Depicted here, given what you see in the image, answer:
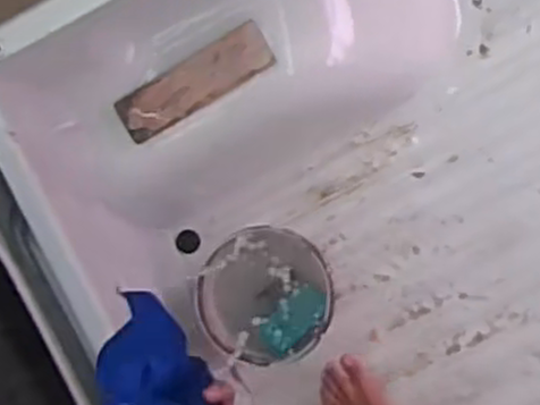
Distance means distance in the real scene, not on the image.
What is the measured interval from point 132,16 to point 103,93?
112 millimetres

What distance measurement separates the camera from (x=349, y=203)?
4.873ft

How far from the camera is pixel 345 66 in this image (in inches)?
55.63

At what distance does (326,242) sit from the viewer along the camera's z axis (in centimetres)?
149.3

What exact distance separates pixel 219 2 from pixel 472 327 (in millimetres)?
661

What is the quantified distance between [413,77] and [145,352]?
89.2 centimetres

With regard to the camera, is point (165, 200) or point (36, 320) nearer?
point (36, 320)

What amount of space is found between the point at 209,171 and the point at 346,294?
1.038 feet

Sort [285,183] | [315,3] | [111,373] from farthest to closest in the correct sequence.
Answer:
[285,183], [315,3], [111,373]

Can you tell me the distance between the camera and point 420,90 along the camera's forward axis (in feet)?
4.745

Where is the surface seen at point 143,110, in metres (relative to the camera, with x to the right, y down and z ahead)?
(-0.177, -0.129, 1.222)

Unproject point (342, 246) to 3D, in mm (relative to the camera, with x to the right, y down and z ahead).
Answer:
(125, 76, 1484)

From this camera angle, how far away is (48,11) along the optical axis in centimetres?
108.0

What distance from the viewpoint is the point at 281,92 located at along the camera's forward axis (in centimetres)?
142.0

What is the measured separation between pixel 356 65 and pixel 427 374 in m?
0.532

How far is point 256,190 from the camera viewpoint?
4.915ft

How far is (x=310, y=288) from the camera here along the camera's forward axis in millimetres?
1281

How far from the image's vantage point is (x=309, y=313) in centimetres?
128.7

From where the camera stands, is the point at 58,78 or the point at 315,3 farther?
the point at 315,3

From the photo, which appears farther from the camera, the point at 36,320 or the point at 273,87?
the point at 273,87

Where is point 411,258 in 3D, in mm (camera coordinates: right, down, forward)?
(240, 95, 1453)

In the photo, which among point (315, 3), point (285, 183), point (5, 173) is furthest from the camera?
point (285, 183)

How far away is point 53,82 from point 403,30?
0.588 metres
